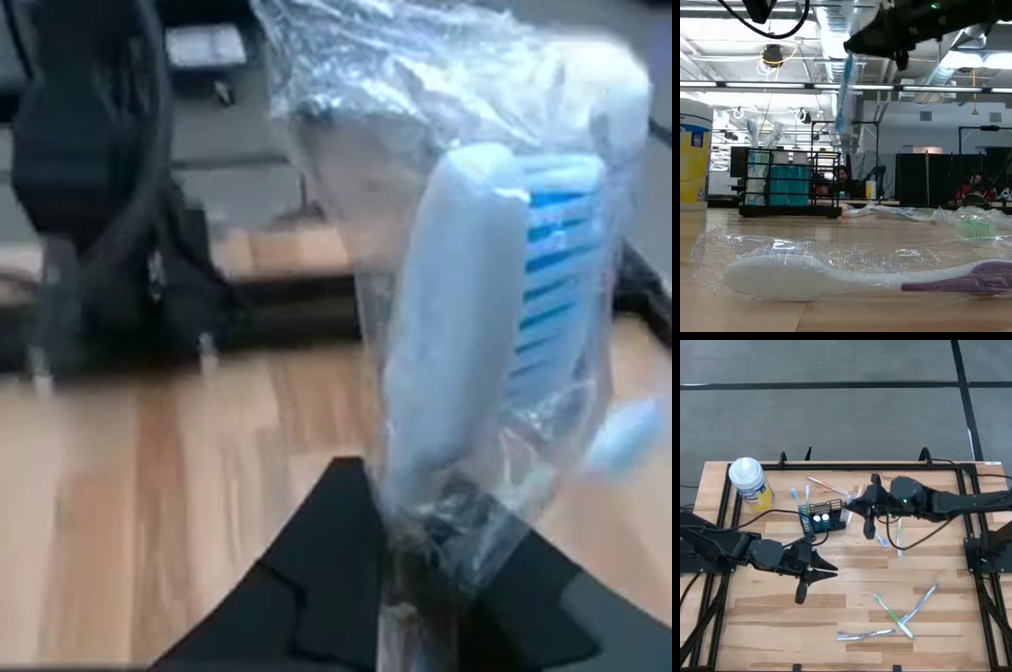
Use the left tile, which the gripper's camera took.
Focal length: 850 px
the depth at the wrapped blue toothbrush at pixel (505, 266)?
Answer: Somewhere near 7.7 cm.
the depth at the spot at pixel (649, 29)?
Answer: Somewhere near 443.4 cm.
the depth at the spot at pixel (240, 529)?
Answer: Somewhere near 45.4 cm.
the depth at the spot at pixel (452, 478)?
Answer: Somewhere near 8.2 cm.
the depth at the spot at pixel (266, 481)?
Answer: Somewhere near 48.5 cm.
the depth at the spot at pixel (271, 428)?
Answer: Somewhere near 52.2 cm.
